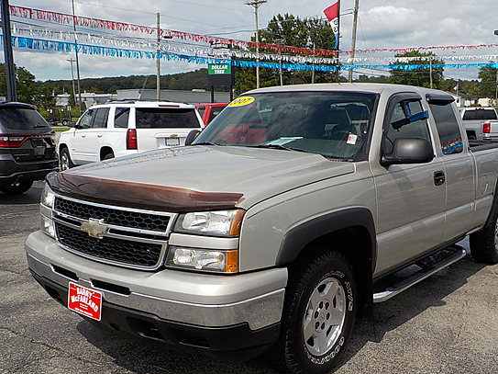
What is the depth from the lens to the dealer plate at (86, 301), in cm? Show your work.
Edge pixels: (67, 295), (102, 308)
Physical size across the line of sight ≈ 19.9 cm
Apparent size = √((102 - 67)² + (308 - 295)²) = 37 px
Focal length ≈ 510 px
Depth = focal length × physical size / apparent size = 510 × 19.9 / 37 = 274.3 cm
